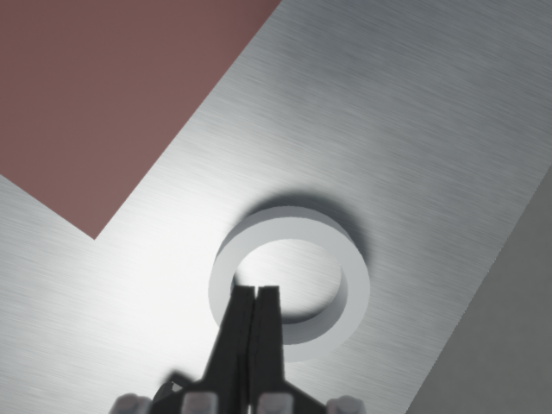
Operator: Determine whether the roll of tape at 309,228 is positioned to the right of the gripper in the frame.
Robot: yes
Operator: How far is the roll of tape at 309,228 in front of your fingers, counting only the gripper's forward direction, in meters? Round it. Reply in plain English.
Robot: Counting only the direction the gripper points, the roll of tape at 309,228 is ahead of the jaw tips by 0.10 m.
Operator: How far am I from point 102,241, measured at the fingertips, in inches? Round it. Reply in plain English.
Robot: The gap from the gripper tips to point 102,241 is around 7 in.
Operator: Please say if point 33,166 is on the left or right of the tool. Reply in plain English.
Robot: Horizontally, point 33,166 is offset from the gripper to the left.
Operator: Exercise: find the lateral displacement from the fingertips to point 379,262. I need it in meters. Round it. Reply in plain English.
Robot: Measured left/right from the fingertips, point 379,262 sits 0.08 m right.
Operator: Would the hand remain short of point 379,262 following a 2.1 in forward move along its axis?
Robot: yes
